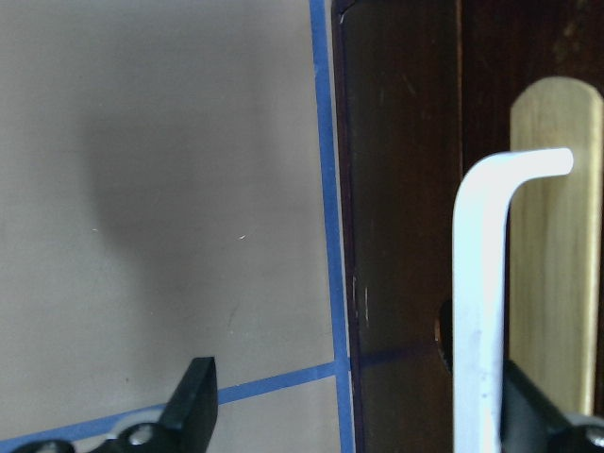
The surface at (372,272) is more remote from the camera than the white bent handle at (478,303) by 13.1 cm.
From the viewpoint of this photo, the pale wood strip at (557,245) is 13.2 cm away.
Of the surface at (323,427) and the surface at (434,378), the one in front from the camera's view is the surface at (434,378).
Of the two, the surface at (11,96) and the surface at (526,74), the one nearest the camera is the surface at (526,74).
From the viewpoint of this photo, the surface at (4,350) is 22.7 cm away.
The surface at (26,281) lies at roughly 22.6 cm from the camera.
